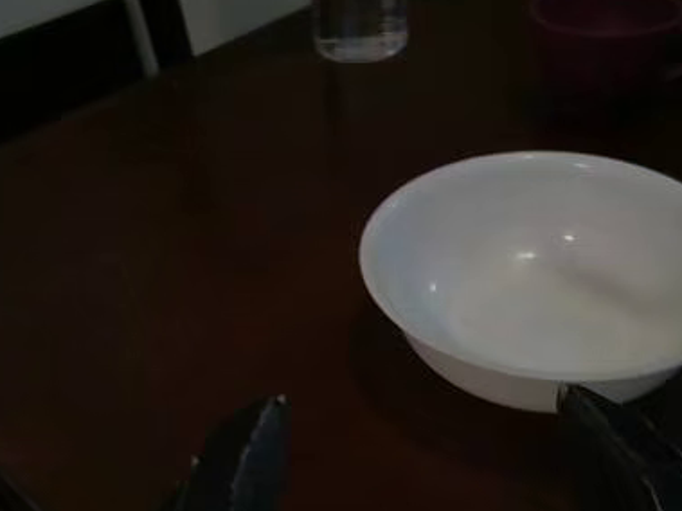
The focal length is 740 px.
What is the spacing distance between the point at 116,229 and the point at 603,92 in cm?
30.4

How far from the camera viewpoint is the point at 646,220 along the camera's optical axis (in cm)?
32.7

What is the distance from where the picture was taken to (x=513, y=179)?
1.158 feet

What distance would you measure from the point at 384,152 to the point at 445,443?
0.226 m

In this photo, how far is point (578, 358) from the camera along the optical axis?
0.979ft

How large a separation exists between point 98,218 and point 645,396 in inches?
11.98

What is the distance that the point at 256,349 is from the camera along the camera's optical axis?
1.059 ft

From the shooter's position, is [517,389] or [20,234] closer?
[517,389]

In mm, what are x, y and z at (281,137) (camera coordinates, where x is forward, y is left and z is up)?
(481, 38, 75)

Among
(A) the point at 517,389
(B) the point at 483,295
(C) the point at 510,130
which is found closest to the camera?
(A) the point at 517,389

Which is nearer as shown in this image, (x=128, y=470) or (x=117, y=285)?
(x=128, y=470)

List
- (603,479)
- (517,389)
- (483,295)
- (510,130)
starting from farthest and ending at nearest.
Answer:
1. (510,130)
2. (483,295)
3. (517,389)
4. (603,479)

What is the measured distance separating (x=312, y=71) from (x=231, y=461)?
0.504m

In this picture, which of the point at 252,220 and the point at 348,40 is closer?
the point at 252,220

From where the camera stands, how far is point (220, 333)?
33.4 centimetres

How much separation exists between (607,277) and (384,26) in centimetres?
29.3

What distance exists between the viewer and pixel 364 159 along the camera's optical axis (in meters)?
0.450

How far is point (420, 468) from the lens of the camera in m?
0.263

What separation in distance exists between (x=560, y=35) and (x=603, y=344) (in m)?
0.224

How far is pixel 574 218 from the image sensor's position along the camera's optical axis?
13.52 inches

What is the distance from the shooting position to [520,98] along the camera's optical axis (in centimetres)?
49.2

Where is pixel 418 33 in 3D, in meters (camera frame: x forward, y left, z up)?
(0.599, -0.062, 0.176)

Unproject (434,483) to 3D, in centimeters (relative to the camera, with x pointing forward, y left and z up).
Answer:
(25.8, -3.4, -8.2)
